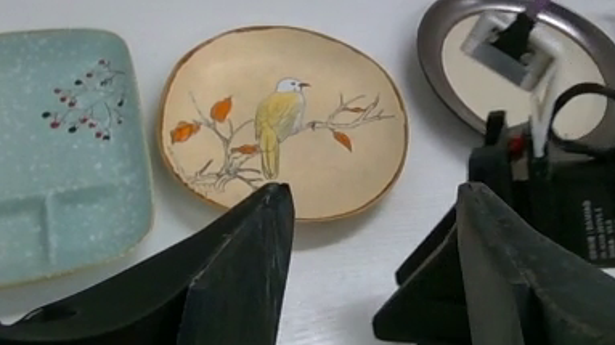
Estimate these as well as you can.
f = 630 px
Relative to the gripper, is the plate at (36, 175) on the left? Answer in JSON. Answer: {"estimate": true}
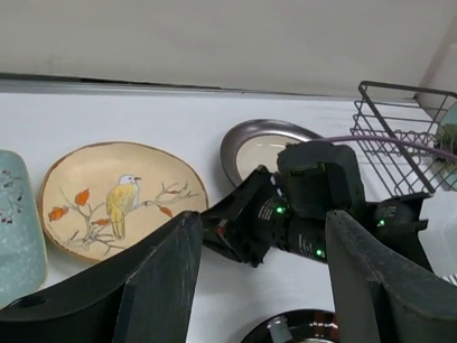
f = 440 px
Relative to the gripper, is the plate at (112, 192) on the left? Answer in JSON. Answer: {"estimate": true}
